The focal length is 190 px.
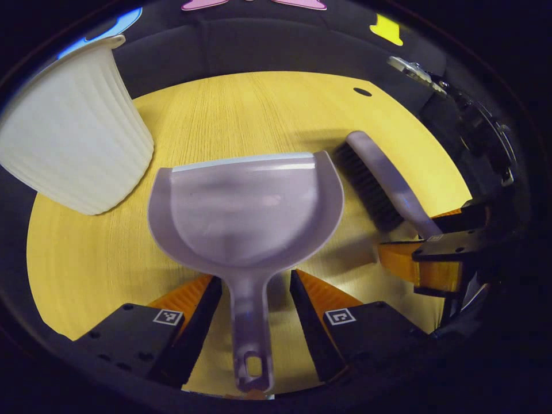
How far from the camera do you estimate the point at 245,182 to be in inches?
7.27

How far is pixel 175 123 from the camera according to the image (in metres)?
0.26

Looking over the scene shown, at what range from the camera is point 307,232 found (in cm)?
17.1

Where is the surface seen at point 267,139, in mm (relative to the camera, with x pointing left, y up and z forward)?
(10, 110, 247)

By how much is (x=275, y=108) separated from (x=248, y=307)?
326 mm

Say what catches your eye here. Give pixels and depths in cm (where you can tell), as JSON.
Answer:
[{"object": "ribbed white bin", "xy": [72, 126]}, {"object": "dustpan", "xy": [244, 207], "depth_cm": 17.8}, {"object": "yellow desktop", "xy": [103, 259], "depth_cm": 15.5}]

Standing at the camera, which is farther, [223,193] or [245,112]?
[245,112]

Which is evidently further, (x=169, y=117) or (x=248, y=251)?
(x=169, y=117)

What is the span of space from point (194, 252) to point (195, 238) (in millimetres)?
16

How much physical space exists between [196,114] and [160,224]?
0.809 feet

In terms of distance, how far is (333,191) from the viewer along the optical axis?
0.572ft

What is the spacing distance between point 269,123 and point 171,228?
0.739ft

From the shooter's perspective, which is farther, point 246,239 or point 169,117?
point 169,117

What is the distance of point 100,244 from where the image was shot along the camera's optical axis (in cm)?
16.2

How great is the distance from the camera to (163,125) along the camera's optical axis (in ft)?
0.84

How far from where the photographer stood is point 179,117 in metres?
0.27

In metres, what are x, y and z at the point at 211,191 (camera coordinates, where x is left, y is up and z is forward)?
(0.066, 0.018, 0.179)

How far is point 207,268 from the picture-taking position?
12.9cm
